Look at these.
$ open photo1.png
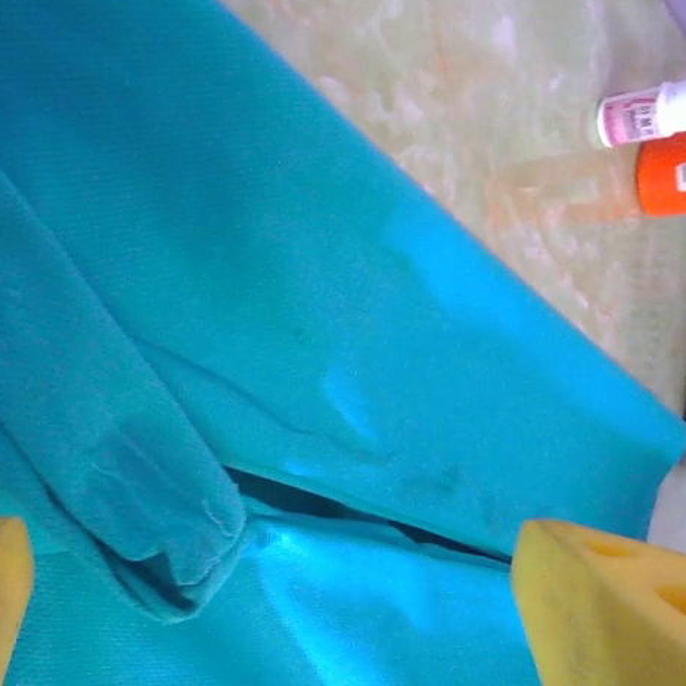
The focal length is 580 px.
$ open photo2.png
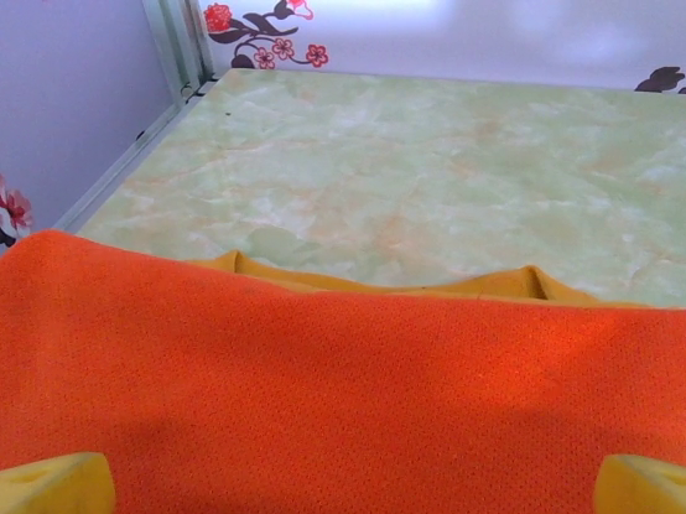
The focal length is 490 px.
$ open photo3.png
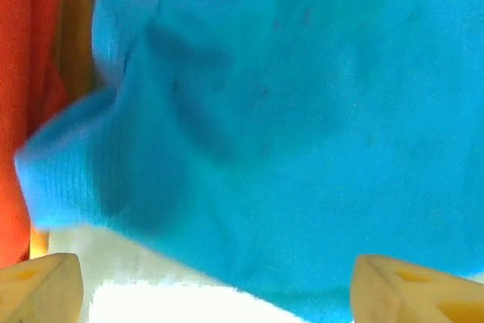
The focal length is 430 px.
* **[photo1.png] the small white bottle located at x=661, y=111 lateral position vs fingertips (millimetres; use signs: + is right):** 203
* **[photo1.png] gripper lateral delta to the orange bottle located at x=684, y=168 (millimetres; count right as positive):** 245
